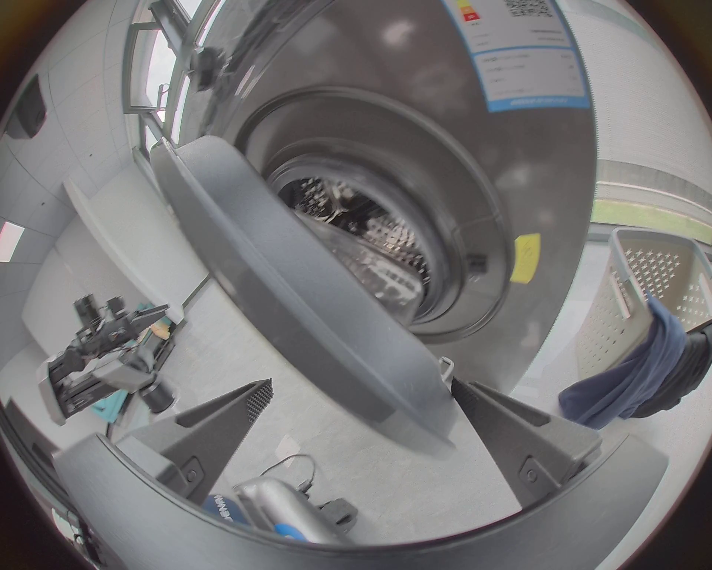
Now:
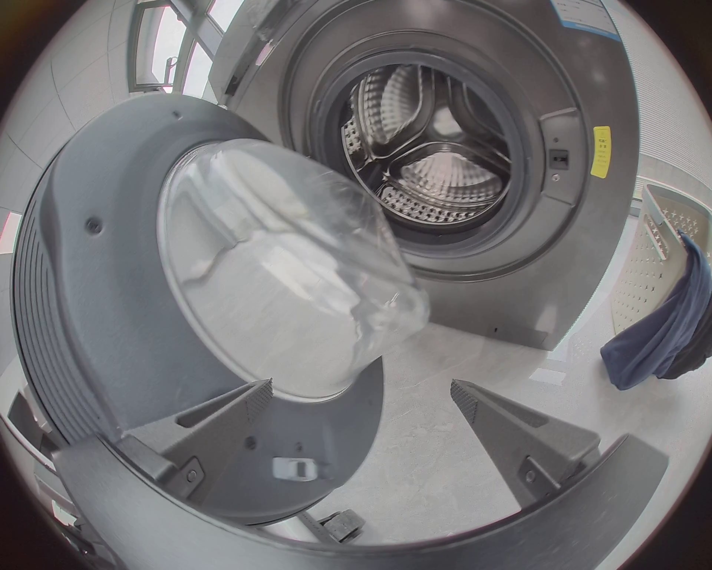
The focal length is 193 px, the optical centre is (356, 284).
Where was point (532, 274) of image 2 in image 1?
[468, 343]
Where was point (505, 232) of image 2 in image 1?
[436, 312]
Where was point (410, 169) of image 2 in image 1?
[375, 221]
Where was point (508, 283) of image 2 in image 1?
[450, 346]
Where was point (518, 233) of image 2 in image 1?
[448, 314]
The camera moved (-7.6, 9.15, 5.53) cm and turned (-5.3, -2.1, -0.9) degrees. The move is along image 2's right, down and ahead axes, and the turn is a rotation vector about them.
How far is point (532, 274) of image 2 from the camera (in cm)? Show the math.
Match in image 1: (468, 343)
Lens distortion: too large to triangulate
Depth by eye ≈ 23.7 cm
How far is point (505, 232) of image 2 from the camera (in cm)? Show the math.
Match in image 1: (436, 312)
Lens distortion: too large to triangulate
Depth by eye ≈ 22.3 cm
